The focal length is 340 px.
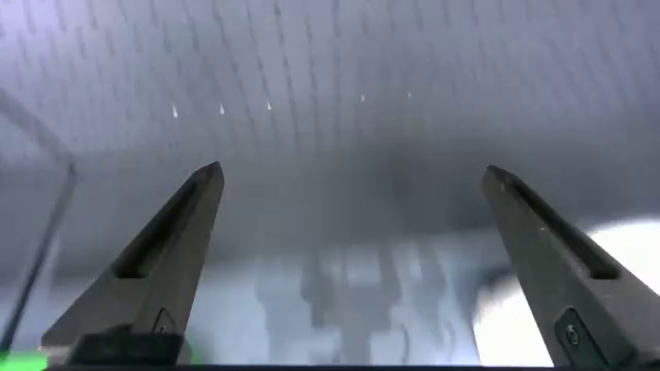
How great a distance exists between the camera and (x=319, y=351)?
303 millimetres

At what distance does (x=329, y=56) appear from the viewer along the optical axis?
349 millimetres

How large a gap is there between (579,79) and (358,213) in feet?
0.979

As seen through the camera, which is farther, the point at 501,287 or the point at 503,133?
the point at 503,133

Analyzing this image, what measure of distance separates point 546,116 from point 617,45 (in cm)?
9.6

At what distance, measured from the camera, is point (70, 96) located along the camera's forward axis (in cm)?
36.0

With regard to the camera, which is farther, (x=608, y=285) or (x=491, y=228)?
(x=491, y=228)

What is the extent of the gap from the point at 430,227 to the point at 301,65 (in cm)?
22.0

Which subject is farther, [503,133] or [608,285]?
[503,133]

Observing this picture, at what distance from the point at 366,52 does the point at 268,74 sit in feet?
0.344

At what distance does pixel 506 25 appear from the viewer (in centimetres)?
33.7

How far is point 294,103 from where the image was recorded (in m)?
0.390

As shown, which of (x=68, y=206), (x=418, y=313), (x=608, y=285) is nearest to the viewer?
(x=608, y=285)

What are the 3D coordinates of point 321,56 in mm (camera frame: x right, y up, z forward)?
(-8, 134, 348)

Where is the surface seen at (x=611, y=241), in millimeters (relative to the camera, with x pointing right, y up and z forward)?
(282, -55, 338)

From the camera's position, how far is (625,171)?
0.382 meters

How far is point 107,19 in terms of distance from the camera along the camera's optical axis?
30.4 centimetres

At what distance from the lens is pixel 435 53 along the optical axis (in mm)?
356

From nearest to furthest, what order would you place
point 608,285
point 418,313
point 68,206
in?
point 608,285 → point 418,313 → point 68,206

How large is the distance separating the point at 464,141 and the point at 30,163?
55.1cm

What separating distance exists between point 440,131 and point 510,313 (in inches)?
8.95

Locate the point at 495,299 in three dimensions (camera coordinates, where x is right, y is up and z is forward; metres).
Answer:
(0.158, -0.106, 0.320)

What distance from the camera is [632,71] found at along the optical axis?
0.387 meters
